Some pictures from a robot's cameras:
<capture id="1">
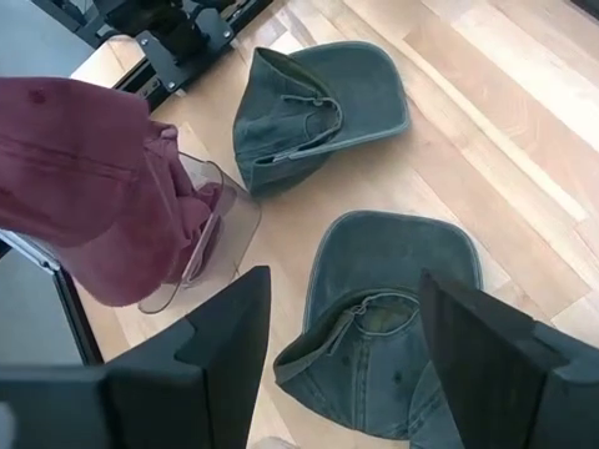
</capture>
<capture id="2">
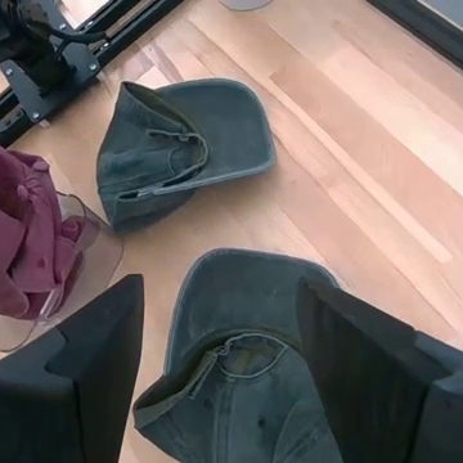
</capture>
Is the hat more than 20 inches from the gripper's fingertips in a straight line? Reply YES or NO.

NO

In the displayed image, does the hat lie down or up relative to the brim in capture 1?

up

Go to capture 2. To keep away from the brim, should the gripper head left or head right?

left

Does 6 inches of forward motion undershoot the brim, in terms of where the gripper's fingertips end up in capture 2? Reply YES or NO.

YES

